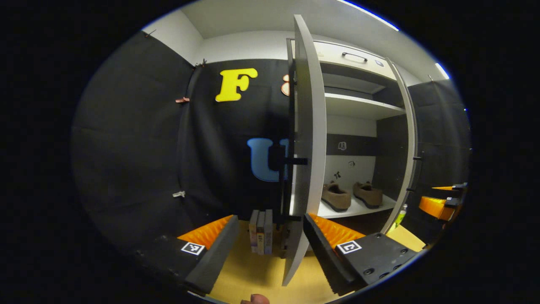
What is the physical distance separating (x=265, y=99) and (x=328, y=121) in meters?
0.464

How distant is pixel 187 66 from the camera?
68.7cm

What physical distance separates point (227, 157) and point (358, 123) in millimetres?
851

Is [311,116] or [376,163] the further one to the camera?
[376,163]

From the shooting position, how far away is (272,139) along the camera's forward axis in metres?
0.879

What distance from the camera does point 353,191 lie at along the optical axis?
53.7 cm

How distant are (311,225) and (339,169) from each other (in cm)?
62.3

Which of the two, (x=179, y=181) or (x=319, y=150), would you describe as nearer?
(x=319, y=150)

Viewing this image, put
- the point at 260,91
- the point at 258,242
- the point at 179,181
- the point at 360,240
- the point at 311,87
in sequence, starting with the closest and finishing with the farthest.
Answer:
the point at 360,240
the point at 311,87
the point at 258,242
the point at 179,181
the point at 260,91

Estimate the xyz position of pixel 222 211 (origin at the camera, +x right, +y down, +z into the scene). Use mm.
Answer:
(-357, 492, 878)

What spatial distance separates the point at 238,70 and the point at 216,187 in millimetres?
1007

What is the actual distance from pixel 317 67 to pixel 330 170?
616mm

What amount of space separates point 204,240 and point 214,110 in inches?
36.97

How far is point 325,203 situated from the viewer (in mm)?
484

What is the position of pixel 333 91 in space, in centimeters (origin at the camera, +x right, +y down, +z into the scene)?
(35.2, -38.6, 60.7)

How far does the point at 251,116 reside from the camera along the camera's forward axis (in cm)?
86.6

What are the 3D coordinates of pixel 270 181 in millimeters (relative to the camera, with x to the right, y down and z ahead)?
(3, 216, 899)

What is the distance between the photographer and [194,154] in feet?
2.666

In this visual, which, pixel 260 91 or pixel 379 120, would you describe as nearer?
pixel 379 120

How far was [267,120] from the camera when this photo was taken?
869 mm

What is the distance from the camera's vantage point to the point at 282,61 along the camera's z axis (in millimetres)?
832

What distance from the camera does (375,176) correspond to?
0.574 m

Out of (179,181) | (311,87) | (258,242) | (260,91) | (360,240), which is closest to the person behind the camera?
(360,240)
